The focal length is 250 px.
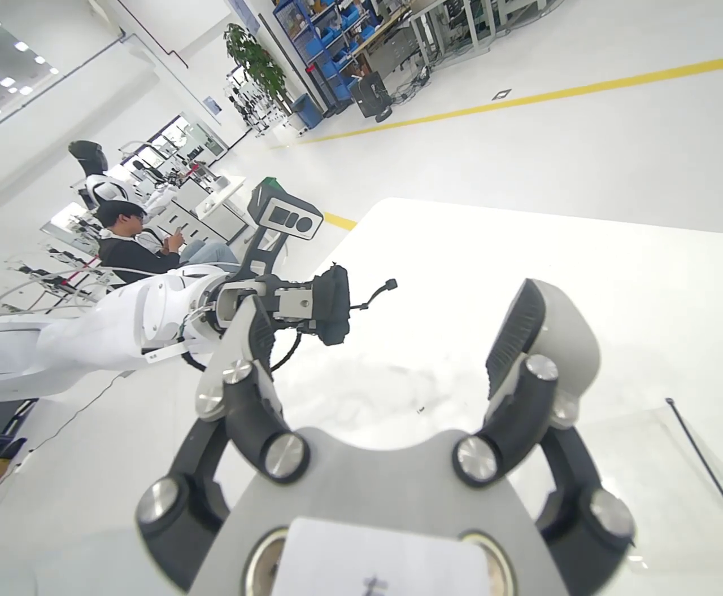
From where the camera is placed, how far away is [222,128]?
492.9 cm

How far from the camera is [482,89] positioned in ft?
7.697

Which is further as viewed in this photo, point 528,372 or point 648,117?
point 648,117

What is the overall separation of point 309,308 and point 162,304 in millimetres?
221

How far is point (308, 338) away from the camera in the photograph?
0.545m

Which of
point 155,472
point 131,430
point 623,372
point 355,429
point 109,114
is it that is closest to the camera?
point 623,372

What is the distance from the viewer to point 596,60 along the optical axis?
1.737 metres

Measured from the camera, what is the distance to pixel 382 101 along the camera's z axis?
324.2cm

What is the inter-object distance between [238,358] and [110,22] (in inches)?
282.68

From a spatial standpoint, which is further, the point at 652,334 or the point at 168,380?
the point at 168,380

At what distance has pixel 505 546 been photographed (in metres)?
0.044

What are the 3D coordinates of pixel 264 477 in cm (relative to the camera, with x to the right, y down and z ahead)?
(-2.6, 4.3, 5.4)

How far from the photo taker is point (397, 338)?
0.435 m

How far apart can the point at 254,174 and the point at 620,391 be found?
5.051m

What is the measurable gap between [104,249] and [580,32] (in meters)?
3.852

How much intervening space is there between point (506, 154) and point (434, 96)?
5.725 ft

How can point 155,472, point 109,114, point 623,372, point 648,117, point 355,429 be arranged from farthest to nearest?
1. point 109,114
2. point 155,472
3. point 648,117
4. point 355,429
5. point 623,372

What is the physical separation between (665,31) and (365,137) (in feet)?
8.454

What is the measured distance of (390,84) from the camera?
3640 millimetres

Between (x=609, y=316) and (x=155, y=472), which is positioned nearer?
(x=609, y=316)

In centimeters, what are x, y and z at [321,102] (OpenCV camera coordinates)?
(-106.1, -303.0, 431.2)

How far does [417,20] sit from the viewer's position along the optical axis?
3.168m

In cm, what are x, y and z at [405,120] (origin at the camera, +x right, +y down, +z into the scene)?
(25.1, -181.5, 287.4)
